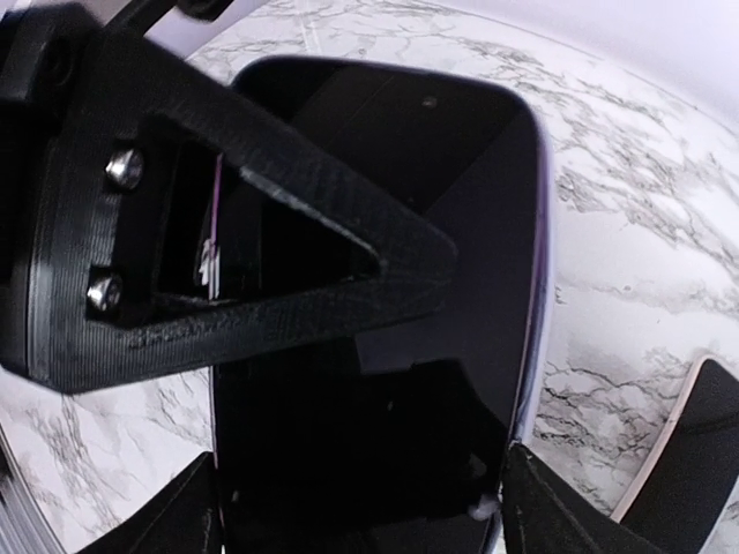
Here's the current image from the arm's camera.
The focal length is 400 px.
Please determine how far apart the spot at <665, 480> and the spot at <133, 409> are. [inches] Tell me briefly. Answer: Around 14.3 inches, point to point.
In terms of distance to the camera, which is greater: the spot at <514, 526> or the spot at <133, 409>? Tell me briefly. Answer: My answer is the spot at <133, 409>.
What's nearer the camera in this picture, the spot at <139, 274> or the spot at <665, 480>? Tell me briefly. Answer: The spot at <139, 274>, I think.
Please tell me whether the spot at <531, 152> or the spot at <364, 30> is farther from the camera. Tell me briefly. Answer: The spot at <364, 30>, I'd say.
